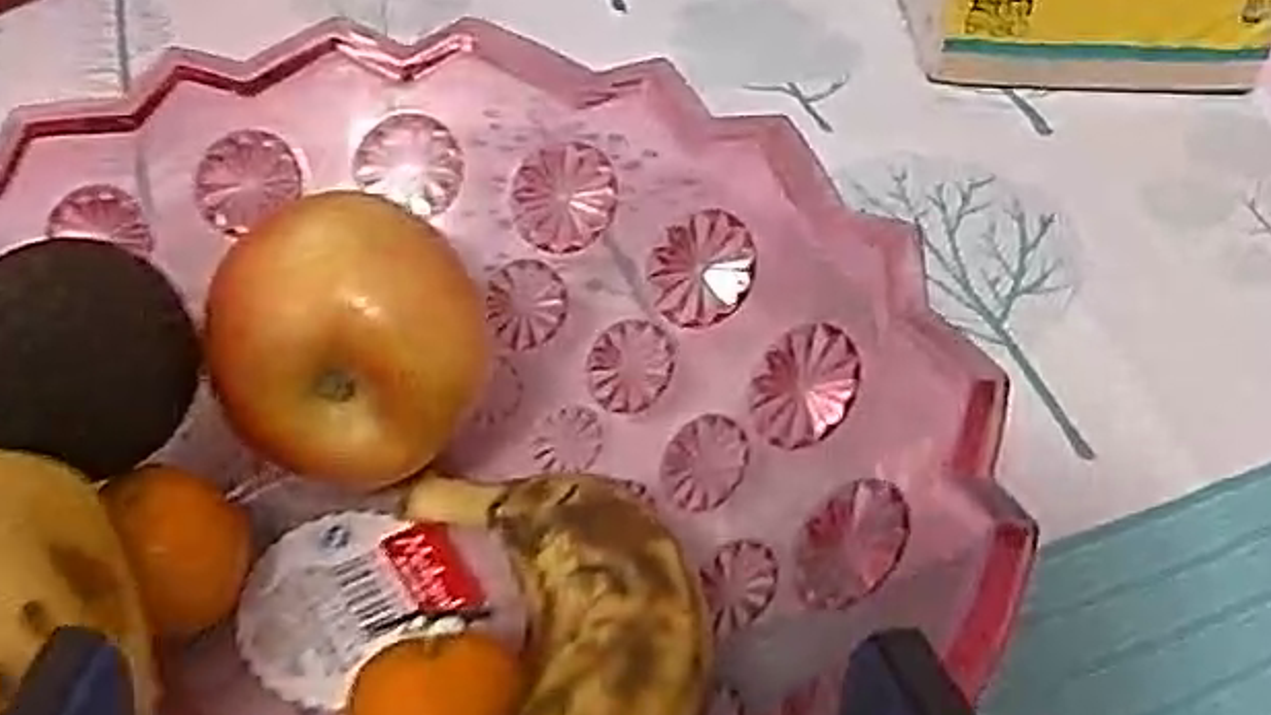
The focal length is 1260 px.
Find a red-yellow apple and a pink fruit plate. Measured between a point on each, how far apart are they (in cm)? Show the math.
Red-yellow apple: pixel (349, 341), depth ≈ 26.7 cm
Pink fruit plate: pixel (853, 341), depth ≈ 26.8 cm
Gap across the image ≈ 11.0 cm
Depth gap = 26.8 - 26.7 = 0.1 cm
Total distance = √(gap across the image² + depth gap²) = √(11.0² + 0.1²) = 11.0 cm
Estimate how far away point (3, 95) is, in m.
0.448
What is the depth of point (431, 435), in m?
0.277
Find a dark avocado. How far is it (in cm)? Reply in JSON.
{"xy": [33, 355], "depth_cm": 25.5}
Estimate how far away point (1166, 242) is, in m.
0.359
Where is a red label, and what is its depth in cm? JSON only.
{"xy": [369, 598], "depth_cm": 28.7}
